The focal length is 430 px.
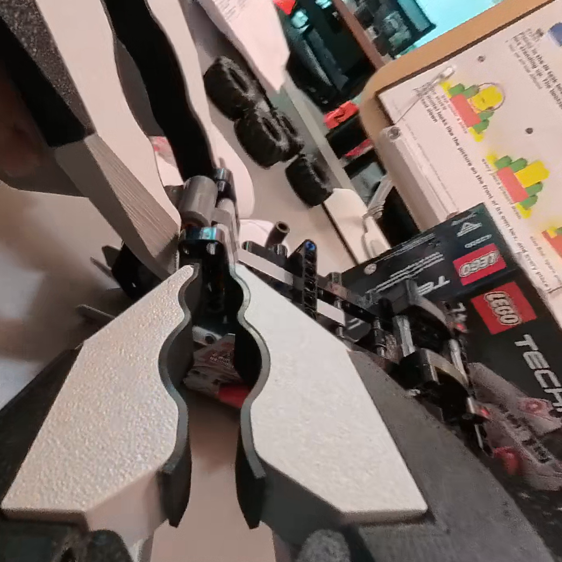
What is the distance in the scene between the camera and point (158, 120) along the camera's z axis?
161 millimetres

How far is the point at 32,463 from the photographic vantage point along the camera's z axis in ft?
0.205

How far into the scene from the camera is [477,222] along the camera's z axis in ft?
1.257

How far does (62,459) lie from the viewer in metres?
0.064

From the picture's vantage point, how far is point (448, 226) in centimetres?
39.9

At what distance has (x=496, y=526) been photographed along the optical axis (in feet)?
0.216

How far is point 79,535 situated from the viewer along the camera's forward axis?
55 millimetres

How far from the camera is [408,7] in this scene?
7.483 feet

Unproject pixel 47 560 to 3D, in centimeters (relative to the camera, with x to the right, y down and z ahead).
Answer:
(-3.1, 3.7, 5.1)

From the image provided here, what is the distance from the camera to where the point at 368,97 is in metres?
0.481
